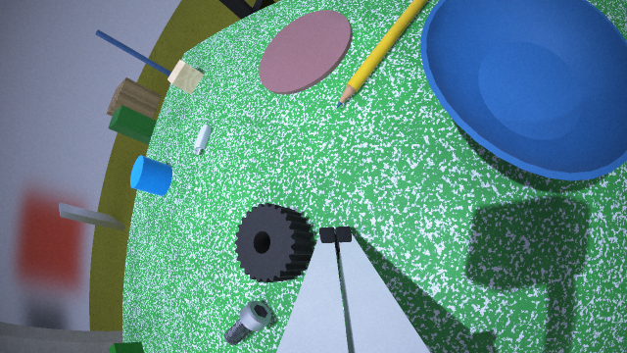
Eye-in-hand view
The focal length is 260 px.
Before grasping the gear, what lateral and vertical alignment move is needed (cm)?
Left by 2.9 centimeters; down by 0.6 centimeters
To get my fingers lined up with the bowl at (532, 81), which way and how far do I move sideways (cm)?
Right by 11.0 centimeters
From the wrist camera view, how far is the coaster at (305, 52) from the fingertips (cm)?
14.5 centimeters
Tell me whether the cylinder sits left of the fingers. (yes/no)
Yes
Seen from my wrist camera, is the bowl above or below my line, and how far (cm)?
Up by 9.1 centimeters
Along the gripper frame's vertical axis, how far is the pen from where the gripper points (cm)?
Up by 9.2 centimeters
In a straight line, how far is the bolt from the fingertips (cm)?
7.7 centimeters
